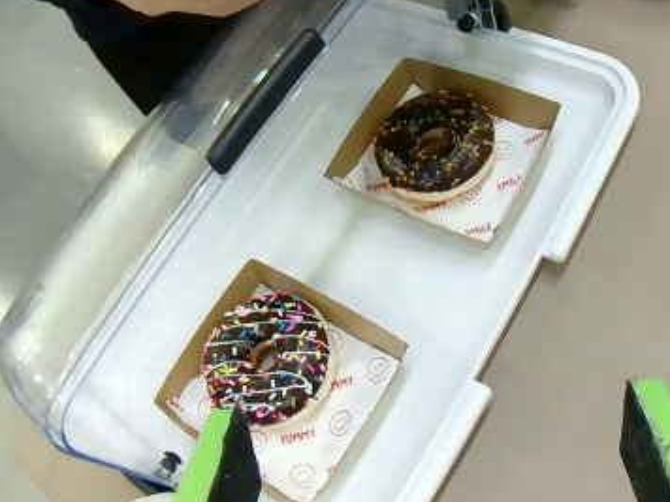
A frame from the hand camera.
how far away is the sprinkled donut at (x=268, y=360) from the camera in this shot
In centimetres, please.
45.6

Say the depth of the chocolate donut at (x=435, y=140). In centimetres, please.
50.4

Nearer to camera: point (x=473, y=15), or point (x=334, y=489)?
point (x=334, y=489)

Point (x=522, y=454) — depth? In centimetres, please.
41.8

